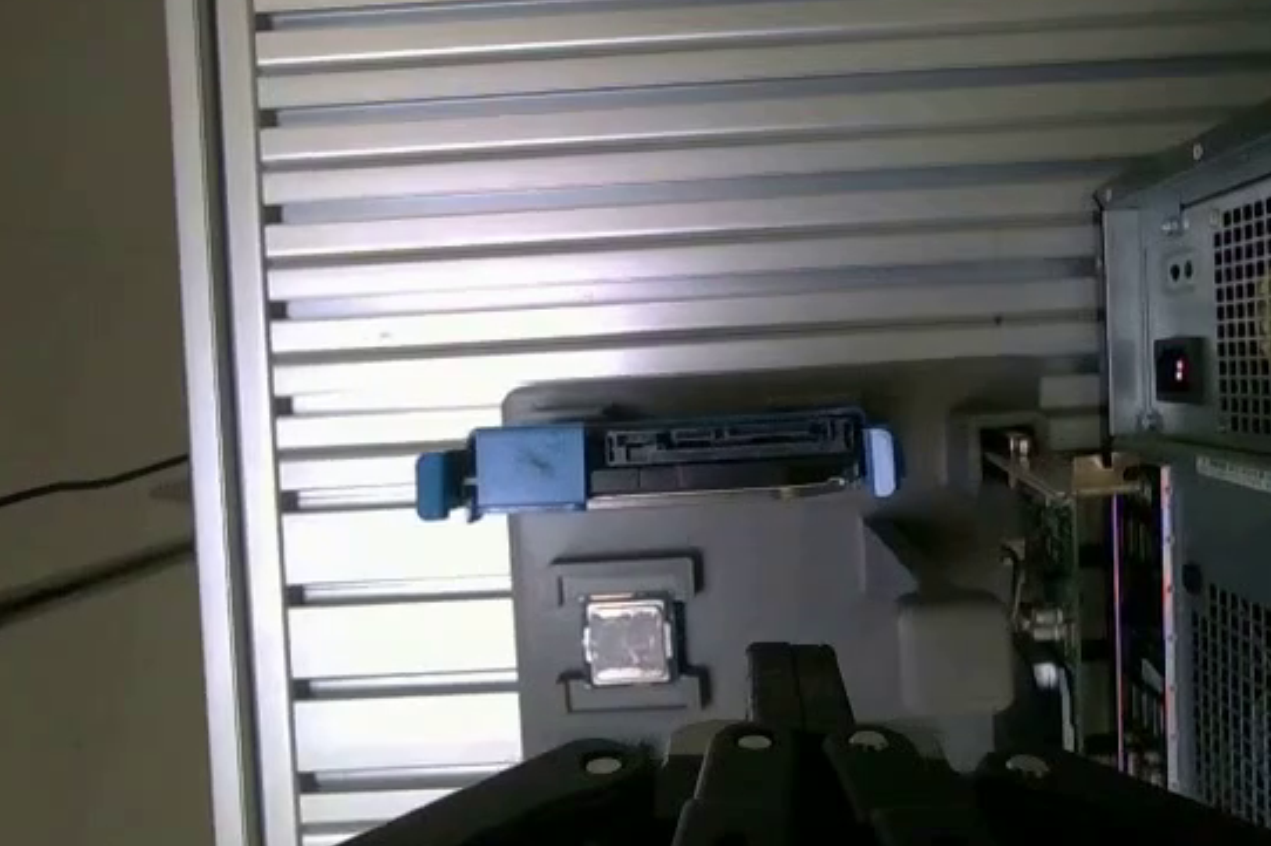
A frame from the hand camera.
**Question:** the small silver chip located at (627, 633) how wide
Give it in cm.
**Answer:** around 3 cm

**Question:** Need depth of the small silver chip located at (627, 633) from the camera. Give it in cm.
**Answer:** around 36 cm

